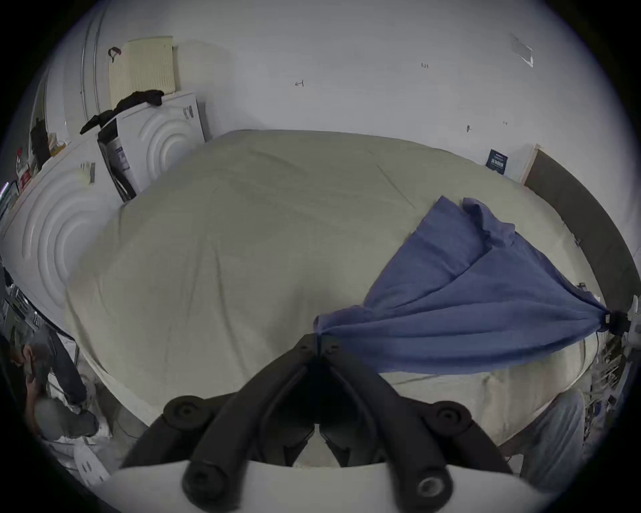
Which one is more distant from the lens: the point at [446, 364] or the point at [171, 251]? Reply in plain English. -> My answer is the point at [171, 251].
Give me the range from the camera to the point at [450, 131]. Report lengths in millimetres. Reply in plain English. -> That's 758 mm.
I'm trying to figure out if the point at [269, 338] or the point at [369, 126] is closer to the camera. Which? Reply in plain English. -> The closer one is the point at [269, 338].
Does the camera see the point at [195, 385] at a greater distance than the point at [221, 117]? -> no
